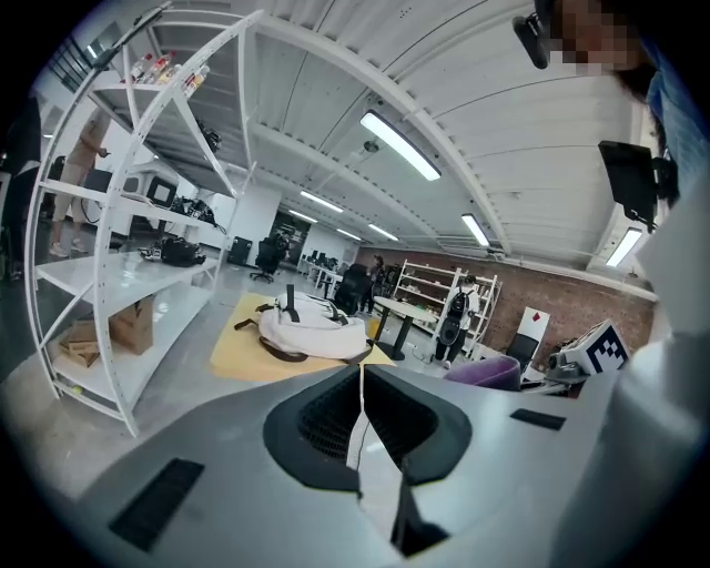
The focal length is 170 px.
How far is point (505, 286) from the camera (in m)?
3.464
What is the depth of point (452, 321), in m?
2.393
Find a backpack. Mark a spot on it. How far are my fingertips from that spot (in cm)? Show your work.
Where the fingertips would meet: at (370, 360), depth ~ 11.0 cm
Backpack: at (302, 324), depth ~ 49.2 cm
Forward = object depth - fingertip depth = 49.2 - 11.0 = 38.2 cm
Right of the fingertips ~ -18.1 cm
Down from the fingertips ~ 7.3 cm
Straight-line distance = sqrt(forward**2 + right**2 + down**2) = sqrt(38.2**2 + (-18.1)**2 + 7.3**2) = 42.9 cm
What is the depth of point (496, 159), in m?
1.446
